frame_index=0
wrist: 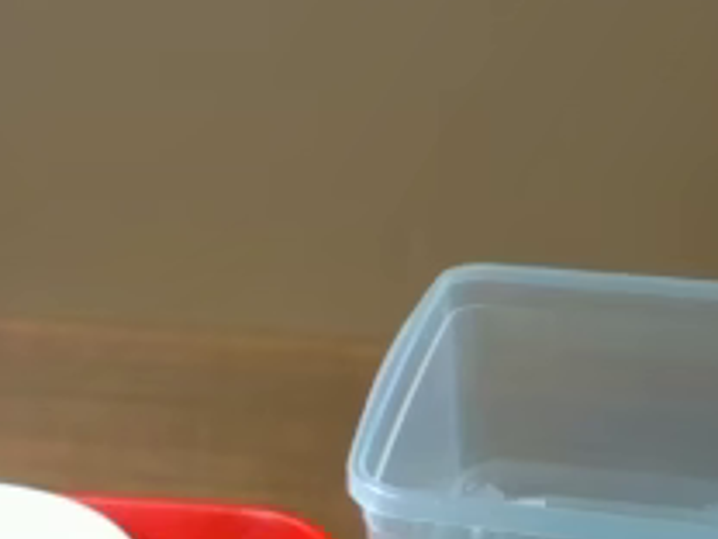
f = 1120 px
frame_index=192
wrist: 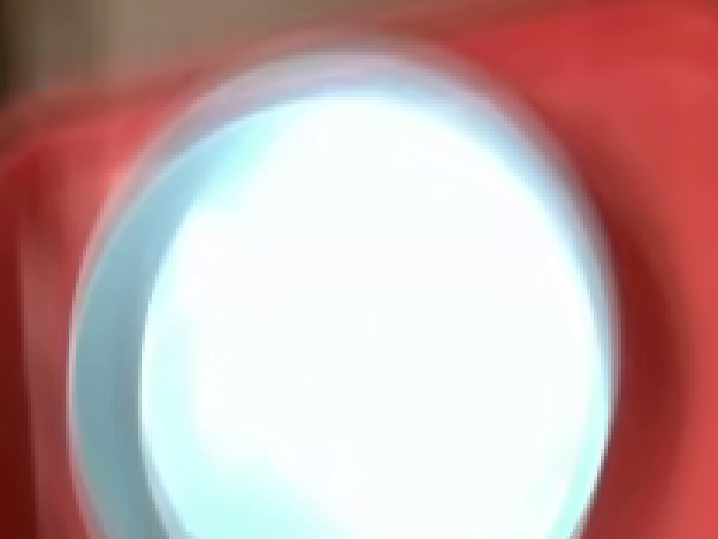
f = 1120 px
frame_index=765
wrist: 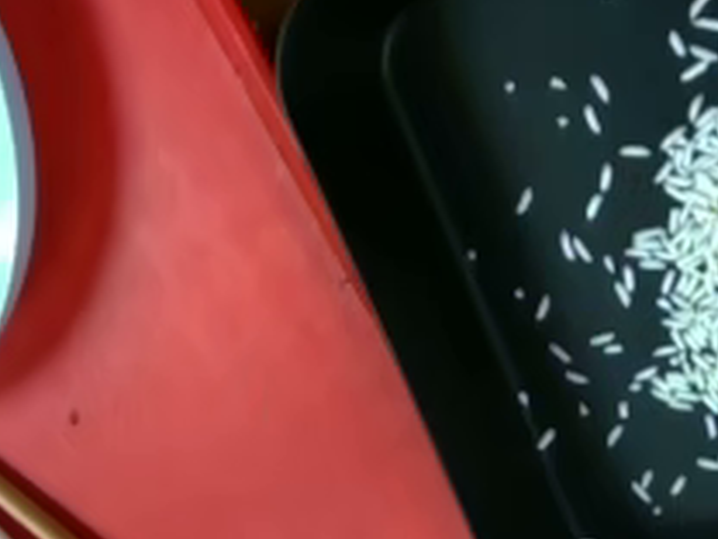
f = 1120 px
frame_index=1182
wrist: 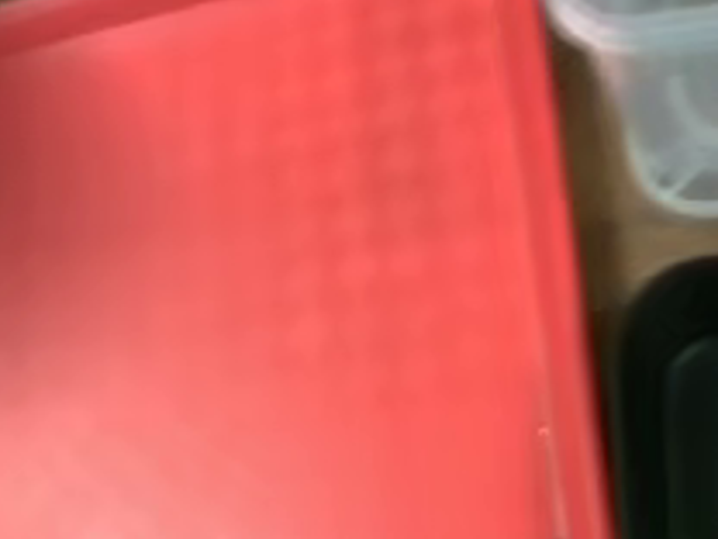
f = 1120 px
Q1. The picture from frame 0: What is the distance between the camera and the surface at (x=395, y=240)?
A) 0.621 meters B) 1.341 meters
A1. A) 0.621 meters

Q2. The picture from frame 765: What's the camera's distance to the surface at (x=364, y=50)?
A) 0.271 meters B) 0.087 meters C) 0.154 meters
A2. A) 0.271 meters

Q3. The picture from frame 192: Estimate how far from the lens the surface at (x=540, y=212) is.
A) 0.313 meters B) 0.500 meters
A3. A) 0.313 meters

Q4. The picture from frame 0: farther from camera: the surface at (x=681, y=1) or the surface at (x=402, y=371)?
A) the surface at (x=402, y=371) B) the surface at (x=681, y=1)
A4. B) the surface at (x=681, y=1)

